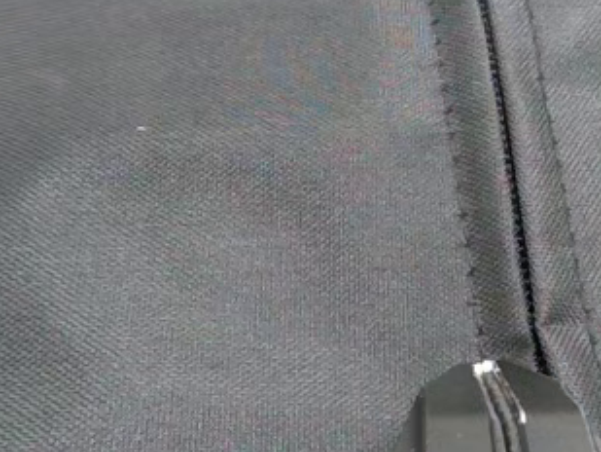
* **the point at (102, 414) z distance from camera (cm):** 10.4
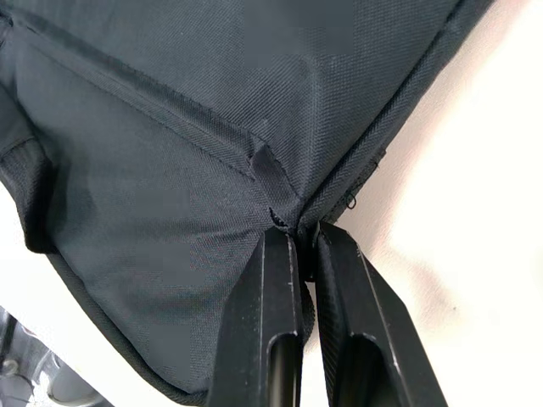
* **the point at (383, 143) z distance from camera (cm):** 9.6
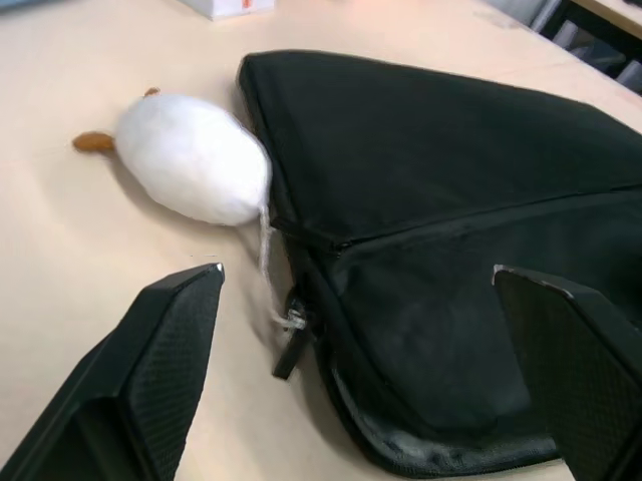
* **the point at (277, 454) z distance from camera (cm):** 13.6
